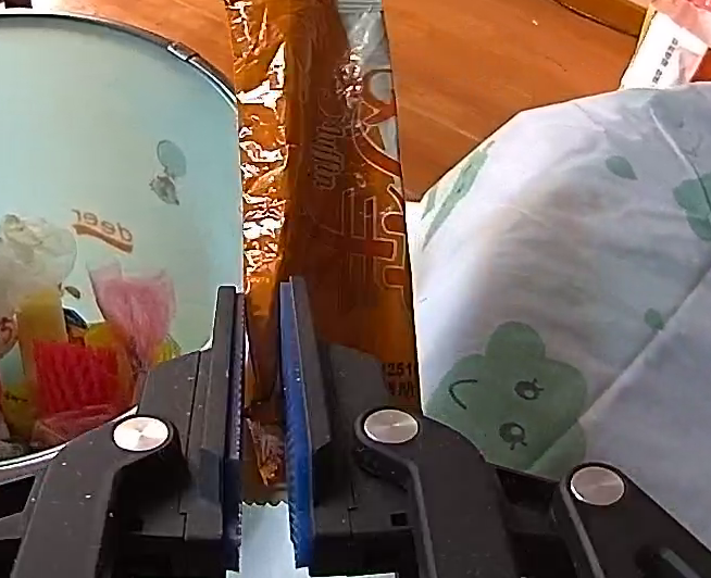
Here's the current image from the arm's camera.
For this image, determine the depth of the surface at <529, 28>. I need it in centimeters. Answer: 144.8
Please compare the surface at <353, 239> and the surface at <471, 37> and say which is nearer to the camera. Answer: surface at <353, 239>
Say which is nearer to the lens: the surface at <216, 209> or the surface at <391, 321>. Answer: surface at <391, 321>
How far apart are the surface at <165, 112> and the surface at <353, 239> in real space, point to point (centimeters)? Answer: 17.2
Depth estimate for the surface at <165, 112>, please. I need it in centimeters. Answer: 28.0
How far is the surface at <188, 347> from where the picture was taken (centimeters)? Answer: 33.7
